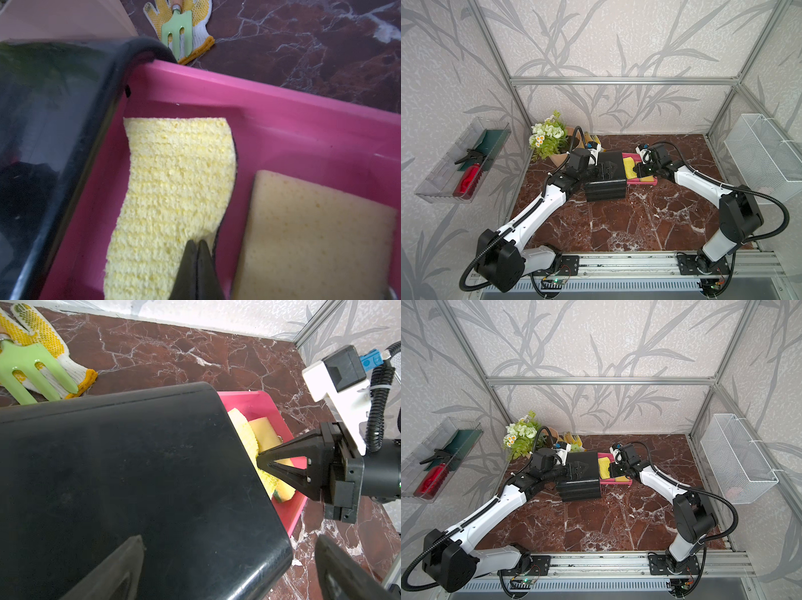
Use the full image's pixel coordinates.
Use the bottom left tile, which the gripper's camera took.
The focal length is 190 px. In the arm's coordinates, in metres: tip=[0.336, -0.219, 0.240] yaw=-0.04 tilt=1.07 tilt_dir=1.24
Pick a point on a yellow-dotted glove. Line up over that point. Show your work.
Yellow-dotted glove: at (43, 334)
Spot straight below the gripper: (197, 548)
Offset right in the image: about -0.221 m
Offset up in the image: about 0.281 m
Image right, in the arm's axes = (cos(yaw), sin(yaw)) = (cos(-0.04), sin(-0.04)) = (0.999, -0.040)
Image up, in the arm's axes = (-sin(yaw), cos(yaw)) = (0.040, 0.999)
Move = offset right * image right + offset up * image up = -0.221 * (0.999, -0.040) + 0.281 * (0.040, 0.999) = (-0.210, 0.290) m
New position = tip + move = (0.336, -0.219) + (-0.210, 0.290) = (0.126, 0.071) m
Distance to move = sqrt((-0.210)^2 + 0.290^2) = 0.358 m
Lined up to begin with (within 0.02 m)? 0.358 >= 0.02, so no
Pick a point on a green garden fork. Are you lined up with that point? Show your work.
Green garden fork: at (25, 366)
Spot straight below the gripper: (197, 548)
Offset right in the image: about -0.216 m
Offset up in the image: about 0.214 m
Image right, in the arm's axes = (cos(yaw), sin(yaw)) = (cos(-0.04), sin(-0.04)) = (0.999, -0.040)
Image up, in the arm's axes = (-sin(yaw), cos(yaw)) = (0.040, 0.999)
Move = offset right * image right + offset up * image up = -0.216 * (0.999, -0.040) + 0.214 * (0.040, 0.999) = (-0.207, 0.222) m
New position = tip + move = (0.336, -0.219) + (-0.207, 0.222) = (0.129, 0.003) m
Distance to move = sqrt((-0.207)^2 + 0.222^2) = 0.304 m
Lined up (within 0.02 m)? 0.304 >= 0.02, so no
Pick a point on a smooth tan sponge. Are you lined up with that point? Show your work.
Smooth tan sponge: at (263, 435)
Spot straight below the gripper: (197, 548)
Offset right in the image: about 0.115 m
Offset up in the image: about 0.145 m
Image right, in the arm's axes = (cos(yaw), sin(yaw)) = (cos(-0.04), sin(-0.04)) = (0.999, -0.040)
Image up, in the arm's axes = (-sin(yaw), cos(yaw)) = (0.040, 0.999)
Move = offset right * image right + offset up * image up = 0.115 * (0.999, -0.040) + 0.145 * (0.040, 0.999) = (0.121, 0.140) m
New position = tip + move = (0.336, -0.219) + (0.121, 0.140) = (0.457, -0.079) m
Distance to move = sqrt(0.121^2 + 0.140^2) = 0.185 m
Lined up (within 0.02 m)? 0.185 >= 0.02, so no
